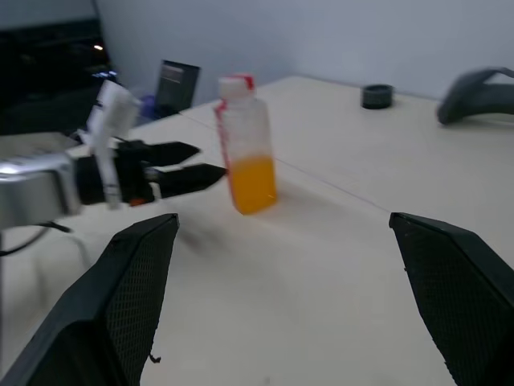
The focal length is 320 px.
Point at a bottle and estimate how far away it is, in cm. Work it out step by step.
Position in the image: (242, 114)
Endpoints: (234, 76), (259, 210)
Apparent span = √((259 - 234)² + (210 - 76)²) = 136 px
Real span ≈ 14.9 cm
Depth = focal length × real span / apparent span = 320 × 14.9 / 136 = 35.1 cm
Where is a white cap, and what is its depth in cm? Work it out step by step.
Position in the image: (234, 88)
Endpoints: (220, 89), (251, 85)
Apparent span = √((251 - 220)² + (89 - 85)²) = 31 px
Real span ≈ 3.3 cm
Depth = focal length × real span / apparent span = 320 × 3.3 / 31 = 34.1 cm
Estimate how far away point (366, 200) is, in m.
0.379
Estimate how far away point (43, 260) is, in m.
0.347
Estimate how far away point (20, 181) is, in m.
0.269
